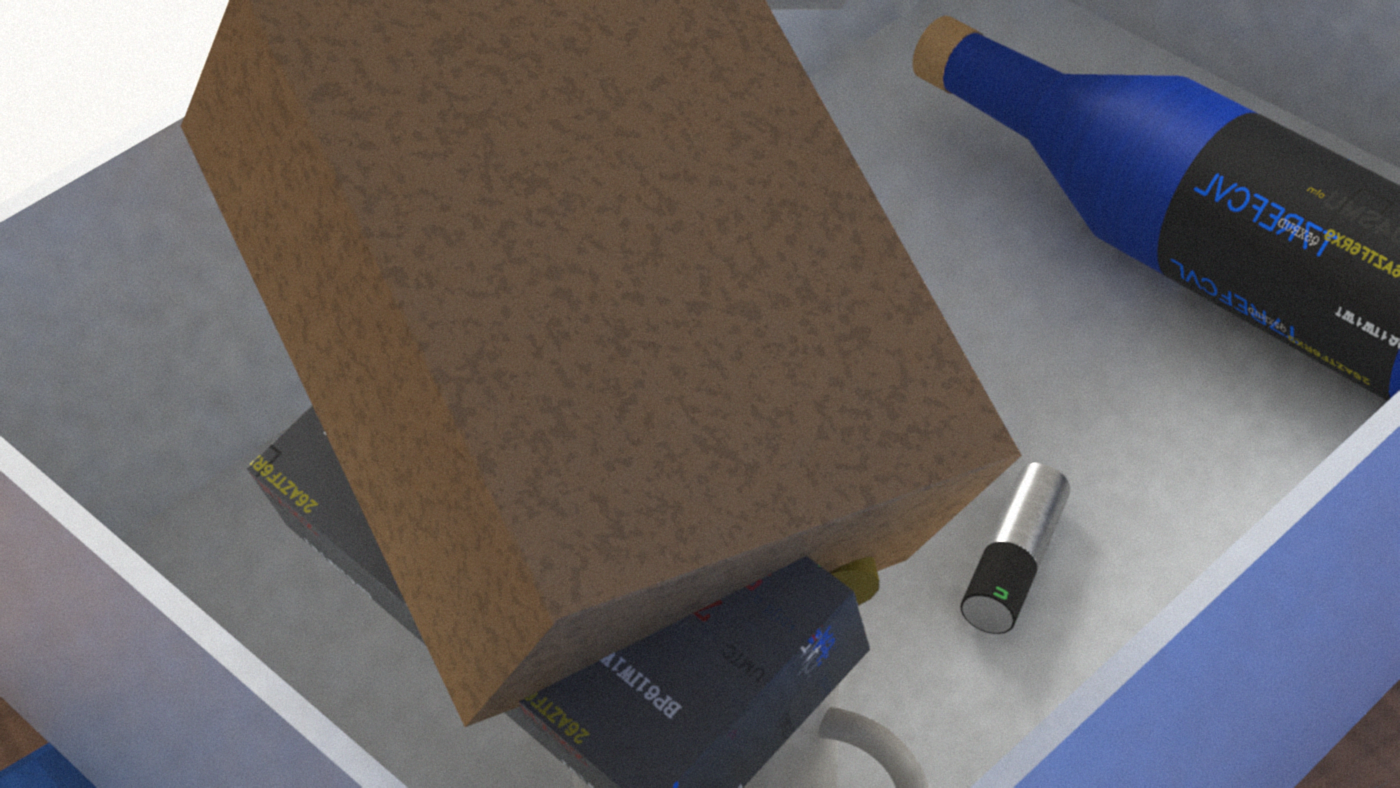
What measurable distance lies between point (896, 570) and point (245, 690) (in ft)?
1.025

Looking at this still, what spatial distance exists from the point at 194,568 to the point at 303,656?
0.064 metres

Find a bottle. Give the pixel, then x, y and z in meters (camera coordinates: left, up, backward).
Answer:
[1205,196], at (-0.200, 0.078, -0.968)

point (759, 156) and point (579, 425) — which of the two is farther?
point (759, 156)

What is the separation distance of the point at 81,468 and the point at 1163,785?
0.415m

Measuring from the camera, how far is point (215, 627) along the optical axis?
69.1cm

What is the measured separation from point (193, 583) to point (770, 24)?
32.5cm

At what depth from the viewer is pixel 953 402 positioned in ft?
2.370

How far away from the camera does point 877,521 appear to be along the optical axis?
711 millimetres

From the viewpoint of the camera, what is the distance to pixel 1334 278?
93.7 cm

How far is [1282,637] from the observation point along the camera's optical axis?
0.752 meters

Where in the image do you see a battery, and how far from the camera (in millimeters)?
[1015,549], 897 millimeters

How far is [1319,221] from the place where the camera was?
944 mm

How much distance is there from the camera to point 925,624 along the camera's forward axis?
35.42 inches

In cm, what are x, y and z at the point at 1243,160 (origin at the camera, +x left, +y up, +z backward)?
(-21.5, 9.2, -96.6)

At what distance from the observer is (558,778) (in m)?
0.855

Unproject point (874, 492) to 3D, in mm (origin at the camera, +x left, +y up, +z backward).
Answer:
(-50, -28, -696)

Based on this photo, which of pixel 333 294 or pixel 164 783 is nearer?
pixel 333 294

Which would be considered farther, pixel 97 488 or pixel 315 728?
pixel 97 488
